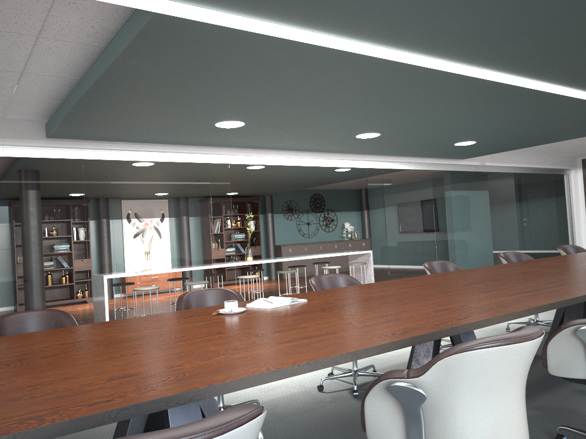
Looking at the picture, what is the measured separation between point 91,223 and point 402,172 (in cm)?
418

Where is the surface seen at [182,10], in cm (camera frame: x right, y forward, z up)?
(-45, 209, 86)

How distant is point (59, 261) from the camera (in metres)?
4.49

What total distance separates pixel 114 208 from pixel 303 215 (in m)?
8.67

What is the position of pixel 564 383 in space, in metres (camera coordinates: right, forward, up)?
(1.75, 3.28, -1.06)

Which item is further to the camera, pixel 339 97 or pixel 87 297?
pixel 87 297

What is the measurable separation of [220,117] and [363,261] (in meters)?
5.59

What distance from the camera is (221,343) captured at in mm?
1760

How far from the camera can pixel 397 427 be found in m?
1.52

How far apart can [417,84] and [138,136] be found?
97.9 inches

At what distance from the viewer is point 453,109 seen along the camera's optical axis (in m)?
4.26

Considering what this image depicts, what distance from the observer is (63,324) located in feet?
8.50

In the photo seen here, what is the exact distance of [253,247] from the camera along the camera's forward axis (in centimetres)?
1177

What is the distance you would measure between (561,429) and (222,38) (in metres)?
2.46

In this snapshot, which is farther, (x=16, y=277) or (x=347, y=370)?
(x=16, y=277)

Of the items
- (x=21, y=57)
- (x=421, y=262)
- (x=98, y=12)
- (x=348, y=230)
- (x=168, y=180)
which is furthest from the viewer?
(x=348, y=230)

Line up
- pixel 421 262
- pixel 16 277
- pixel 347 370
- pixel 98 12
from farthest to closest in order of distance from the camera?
pixel 421 262 > pixel 16 277 > pixel 347 370 > pixel 98 12

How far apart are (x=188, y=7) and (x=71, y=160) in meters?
3.00

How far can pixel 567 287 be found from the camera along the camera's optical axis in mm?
2638

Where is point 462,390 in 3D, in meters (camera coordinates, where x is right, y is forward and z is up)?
(0.46, 1.38, -0.47)

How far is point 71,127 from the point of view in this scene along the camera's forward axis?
4.04 metres

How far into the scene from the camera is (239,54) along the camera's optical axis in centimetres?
267

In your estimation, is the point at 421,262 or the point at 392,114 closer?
the point at 392,114
